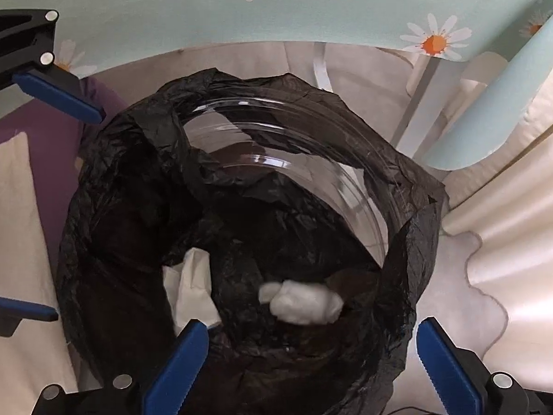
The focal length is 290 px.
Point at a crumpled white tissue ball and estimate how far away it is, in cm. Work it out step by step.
Location: (303, 302)
Edges: (258, 298), (342, 309)
Span in pixels = √((342 − 258)² + (309 − 298)²) = 85 px
Physical span ≈ 9.1 cm
Depth = focal length × physical span / span in pixels = 290 × 9.1 / 85 = 31.0 cm
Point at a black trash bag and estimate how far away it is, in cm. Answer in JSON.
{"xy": [128, 214], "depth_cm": 20.4}
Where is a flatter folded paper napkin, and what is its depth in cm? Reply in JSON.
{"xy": [191, 293], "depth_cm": 26.4}
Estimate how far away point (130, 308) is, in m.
0.20
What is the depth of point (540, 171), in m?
0.40
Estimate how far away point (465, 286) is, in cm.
67.3
